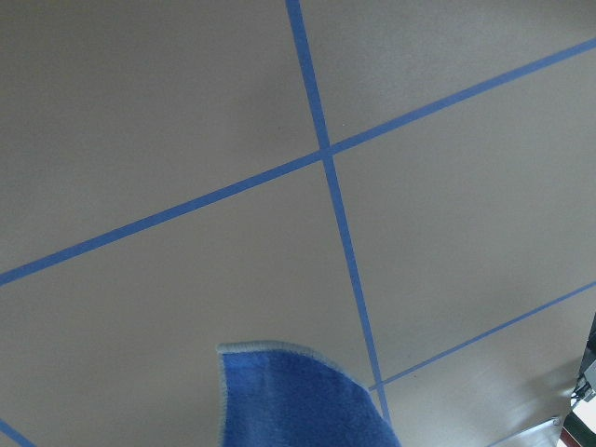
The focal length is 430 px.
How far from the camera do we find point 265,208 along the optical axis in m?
0.404

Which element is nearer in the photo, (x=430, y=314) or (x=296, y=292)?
(x=296, y=292)

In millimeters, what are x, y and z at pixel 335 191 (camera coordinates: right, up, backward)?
(36, 34, -420)

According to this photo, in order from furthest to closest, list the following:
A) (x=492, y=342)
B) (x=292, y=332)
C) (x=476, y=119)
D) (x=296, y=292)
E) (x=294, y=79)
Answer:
(x=492, y=342) > (x=292, y=332) > (x=296, y=292) > (x=476, y=119) > (x=294, y=79)

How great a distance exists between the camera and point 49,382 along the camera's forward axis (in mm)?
426

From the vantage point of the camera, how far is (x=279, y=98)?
0.352m

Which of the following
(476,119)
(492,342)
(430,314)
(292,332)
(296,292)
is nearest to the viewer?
(476,119)

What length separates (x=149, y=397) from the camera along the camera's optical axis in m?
0.485

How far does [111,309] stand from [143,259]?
0.063 m

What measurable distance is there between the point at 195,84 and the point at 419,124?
0.211 m

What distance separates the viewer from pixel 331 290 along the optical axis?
19.37 inches

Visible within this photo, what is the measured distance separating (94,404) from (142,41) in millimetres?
375

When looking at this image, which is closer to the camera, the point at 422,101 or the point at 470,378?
the point at 422,101

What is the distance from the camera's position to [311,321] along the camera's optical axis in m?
0.509

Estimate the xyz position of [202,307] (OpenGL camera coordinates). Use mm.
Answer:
(-98, -84, -442)

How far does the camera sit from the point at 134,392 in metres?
0.474

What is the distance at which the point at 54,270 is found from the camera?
1.200 feet

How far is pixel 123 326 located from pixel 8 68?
246 mm

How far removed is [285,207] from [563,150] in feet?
1.103

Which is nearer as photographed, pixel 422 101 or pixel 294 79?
pixel 294 79

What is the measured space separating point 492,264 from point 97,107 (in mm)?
492

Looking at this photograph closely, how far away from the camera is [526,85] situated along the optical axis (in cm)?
42.9

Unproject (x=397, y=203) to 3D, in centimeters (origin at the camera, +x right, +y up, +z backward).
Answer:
(10.4, 2.4, -45.5)
